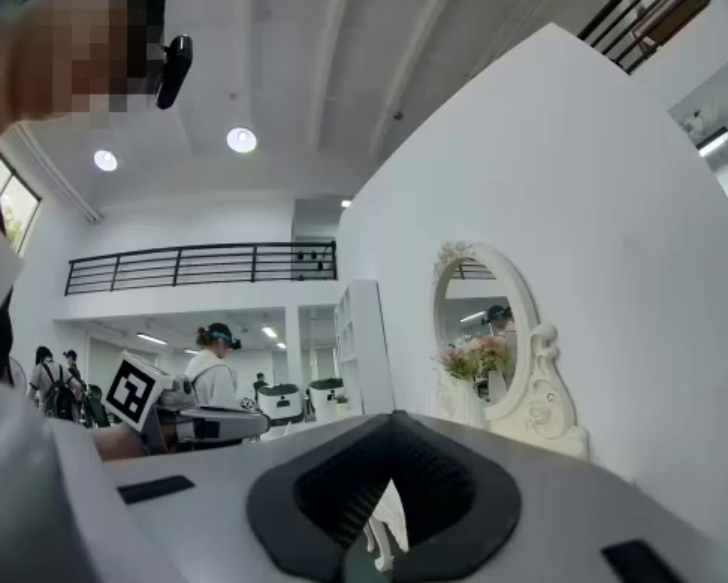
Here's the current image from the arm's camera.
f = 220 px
In this photo, of the spot at column 353, row 260 and the spot at column 389, row 301, the one closer to the camera is the spot at column 389, row 301.
In this photo, of the spot at column 452, row 195 and the spot at column 296, row 130, the one closer to the camera is the spot at column 452, row 195.
In this photo, of the spot at column 361, row 233 and the spot at column 253, row 221, the one closer to the camera is the spot at column 361, row 233.
